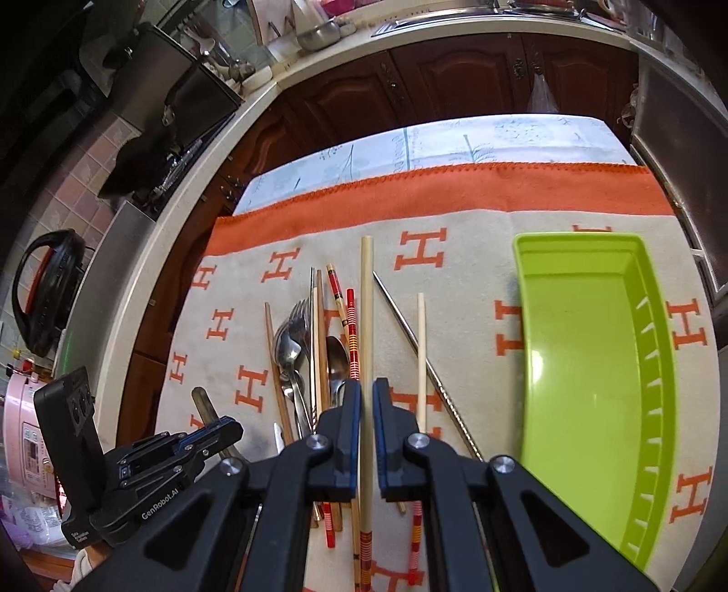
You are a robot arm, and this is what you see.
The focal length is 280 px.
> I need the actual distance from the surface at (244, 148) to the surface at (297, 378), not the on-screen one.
58.4 centimeters
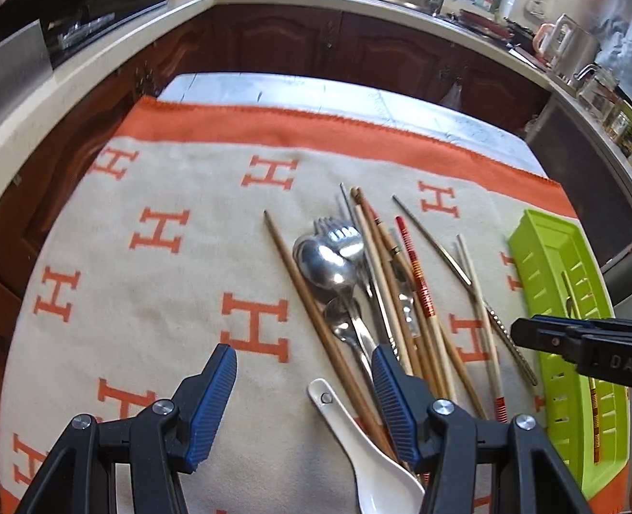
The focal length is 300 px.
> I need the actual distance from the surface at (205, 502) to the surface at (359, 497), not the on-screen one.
9.1 centimeters
